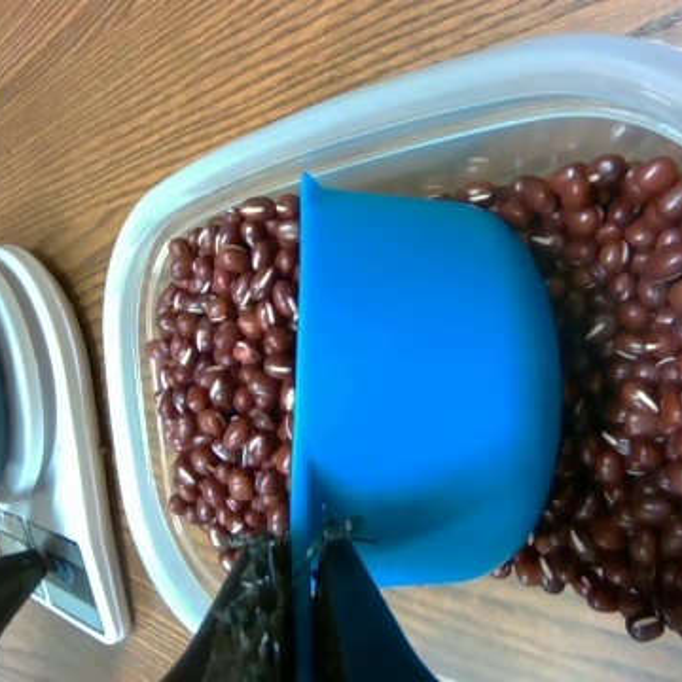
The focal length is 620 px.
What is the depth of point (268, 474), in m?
0.139
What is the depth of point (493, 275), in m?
0.098
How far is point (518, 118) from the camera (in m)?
0.095
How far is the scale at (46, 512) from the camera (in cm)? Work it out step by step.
Physical span ≈ 21.7 cm
Edges: (2, 246), (64, 618)
Span in pixels = √((64 − 2)² + (618 − 246)²) = 377 px
Distance = focal length × physical span / span in pixels = 620 × 21.7 / 377 = 35.7 cm
